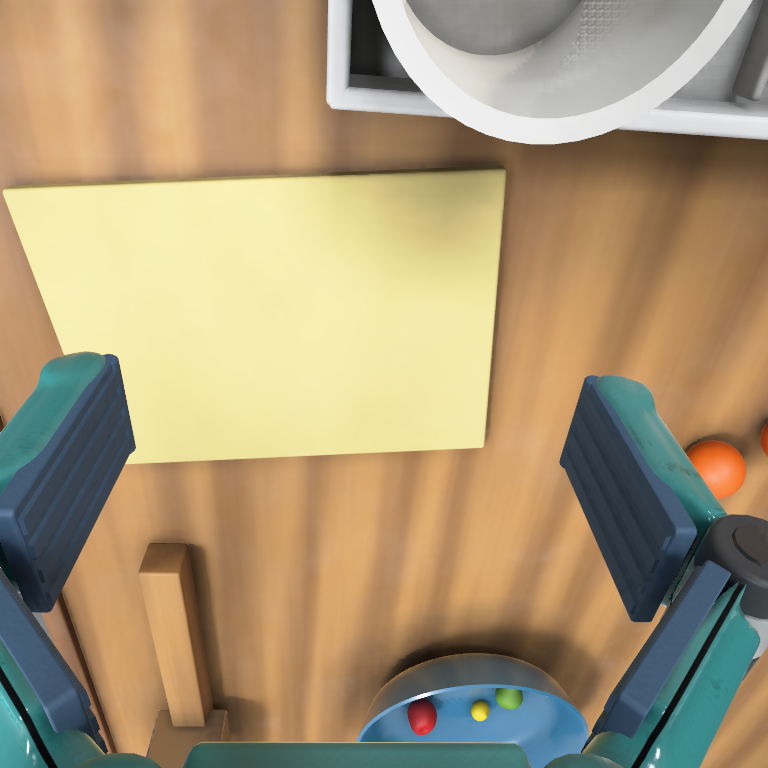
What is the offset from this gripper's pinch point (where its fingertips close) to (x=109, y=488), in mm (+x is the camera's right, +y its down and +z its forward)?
(-48, 15, -13)

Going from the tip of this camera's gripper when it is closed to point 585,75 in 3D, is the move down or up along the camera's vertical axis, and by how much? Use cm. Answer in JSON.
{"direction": "up", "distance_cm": 9.1}

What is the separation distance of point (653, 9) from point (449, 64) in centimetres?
5.5

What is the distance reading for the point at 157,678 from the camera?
1.631ft

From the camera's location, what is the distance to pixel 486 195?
0.908 ft

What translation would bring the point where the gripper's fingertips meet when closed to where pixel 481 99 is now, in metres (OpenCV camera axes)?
(0.030, -0.076, 0.017)

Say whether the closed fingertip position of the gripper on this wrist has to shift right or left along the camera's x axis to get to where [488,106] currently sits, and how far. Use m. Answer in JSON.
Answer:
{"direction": "right", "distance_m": 0.032}

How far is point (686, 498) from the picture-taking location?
103 millimetres

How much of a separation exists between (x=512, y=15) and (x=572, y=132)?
85 mm

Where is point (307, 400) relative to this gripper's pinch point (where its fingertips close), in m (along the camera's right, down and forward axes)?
(-0.035, 0.003, 0.201)

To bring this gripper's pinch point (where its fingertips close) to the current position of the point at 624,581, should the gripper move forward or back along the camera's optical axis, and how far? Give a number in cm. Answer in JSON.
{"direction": "back", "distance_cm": 2.5}

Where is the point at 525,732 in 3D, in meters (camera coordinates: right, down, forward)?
(0.121, 0.297, 0.530)

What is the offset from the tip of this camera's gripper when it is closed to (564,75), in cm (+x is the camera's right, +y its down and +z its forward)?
(5.9, -9.5, 4.4)

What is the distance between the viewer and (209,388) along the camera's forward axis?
33.0cm

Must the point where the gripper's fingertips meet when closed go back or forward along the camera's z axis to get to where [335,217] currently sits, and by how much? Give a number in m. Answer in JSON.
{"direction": "forward", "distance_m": 0.144}

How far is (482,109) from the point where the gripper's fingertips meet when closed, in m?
0.079

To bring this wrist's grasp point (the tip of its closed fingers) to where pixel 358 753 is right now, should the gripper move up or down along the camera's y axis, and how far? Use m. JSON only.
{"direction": "down", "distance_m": 0.029}

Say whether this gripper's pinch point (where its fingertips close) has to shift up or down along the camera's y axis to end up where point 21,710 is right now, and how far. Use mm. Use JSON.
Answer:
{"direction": "down", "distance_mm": 30}

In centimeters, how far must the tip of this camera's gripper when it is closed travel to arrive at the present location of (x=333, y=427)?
21.4
